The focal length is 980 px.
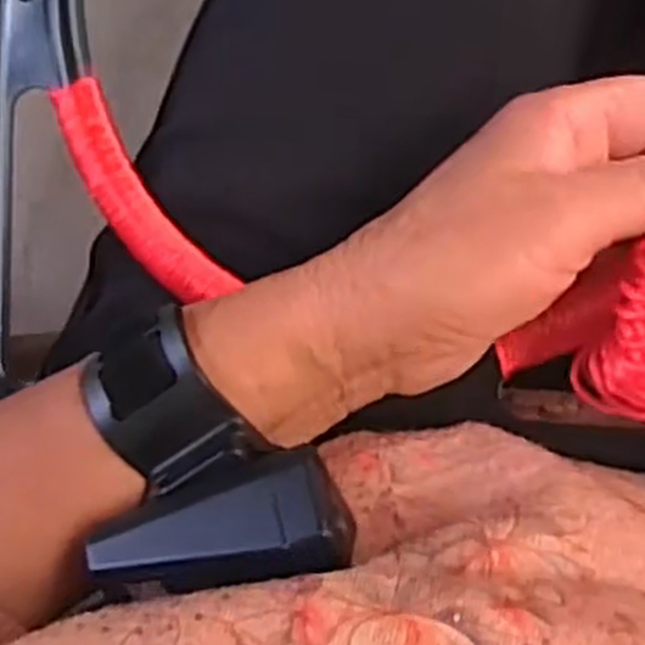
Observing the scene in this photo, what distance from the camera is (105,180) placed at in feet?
1.20

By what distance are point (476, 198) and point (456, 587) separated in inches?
4.16

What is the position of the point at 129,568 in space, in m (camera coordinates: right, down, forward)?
(-0.053, 0.068, 0.265)

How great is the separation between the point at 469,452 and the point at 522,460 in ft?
0.06

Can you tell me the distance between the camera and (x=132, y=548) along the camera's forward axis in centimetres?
26.6

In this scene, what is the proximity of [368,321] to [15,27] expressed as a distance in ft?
0.66

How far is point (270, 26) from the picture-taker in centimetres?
37.2

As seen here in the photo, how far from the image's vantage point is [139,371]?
0.928 ft

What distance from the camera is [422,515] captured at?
0.931ft

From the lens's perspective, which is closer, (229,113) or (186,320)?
(186,320)

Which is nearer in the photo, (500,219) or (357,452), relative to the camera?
(500,219)

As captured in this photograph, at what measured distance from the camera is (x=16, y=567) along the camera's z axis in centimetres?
28.5

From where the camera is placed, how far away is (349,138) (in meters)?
0.38

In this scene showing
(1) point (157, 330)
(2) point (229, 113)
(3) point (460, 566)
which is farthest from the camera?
(2) point (229, 113)

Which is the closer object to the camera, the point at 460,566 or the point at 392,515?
the point at 460,566

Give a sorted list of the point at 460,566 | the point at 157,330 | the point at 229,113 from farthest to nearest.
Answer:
the point at 229,113 > the point at 157,330 > the point at 460,566

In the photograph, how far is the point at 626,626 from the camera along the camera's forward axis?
0.24m

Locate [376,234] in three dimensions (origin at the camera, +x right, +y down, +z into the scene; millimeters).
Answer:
(16, -25, 283)

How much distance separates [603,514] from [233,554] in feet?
0.34

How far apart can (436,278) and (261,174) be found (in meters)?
0.12

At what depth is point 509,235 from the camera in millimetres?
263

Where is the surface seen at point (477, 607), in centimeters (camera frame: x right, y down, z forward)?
(3.9, 7.1, 23.6)

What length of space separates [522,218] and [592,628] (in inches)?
4.30
